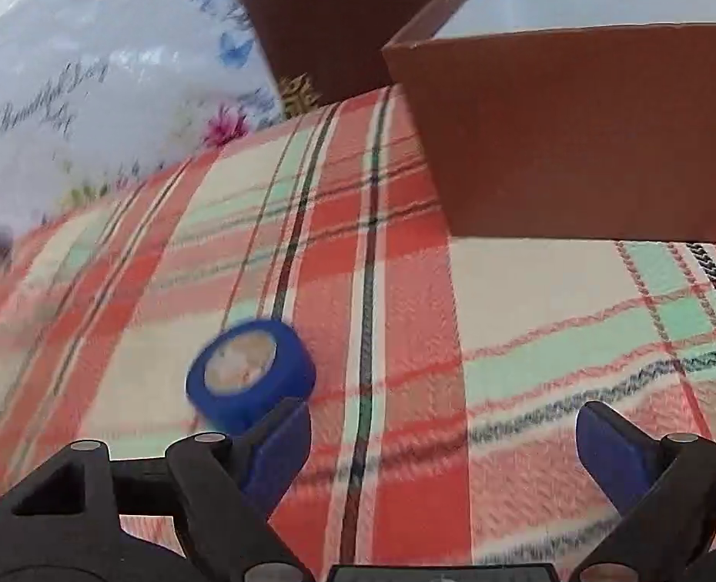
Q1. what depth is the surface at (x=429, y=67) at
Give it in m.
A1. From where the picture was taken, the surface at (x=429, y=67) is about 0.223 m away.

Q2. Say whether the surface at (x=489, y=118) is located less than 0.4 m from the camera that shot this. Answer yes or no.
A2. Yes.

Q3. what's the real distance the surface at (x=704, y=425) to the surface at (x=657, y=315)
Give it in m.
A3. The surface at (x=704, y=425) and the surface at (x=657, y=315) sit about 0.057 m from each other.

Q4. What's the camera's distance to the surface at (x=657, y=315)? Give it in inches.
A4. In this image, the depth of the surface at (x=657, y=315) is roughly 7.8 in.

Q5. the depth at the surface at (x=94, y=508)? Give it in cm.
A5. The surface at (x=94, y=508) has a depth from the camera of 7.0 cm.

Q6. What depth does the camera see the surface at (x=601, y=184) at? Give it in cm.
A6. From where the picture was taken, the surface at (x=601, y=184) is about 22.4 cm away.

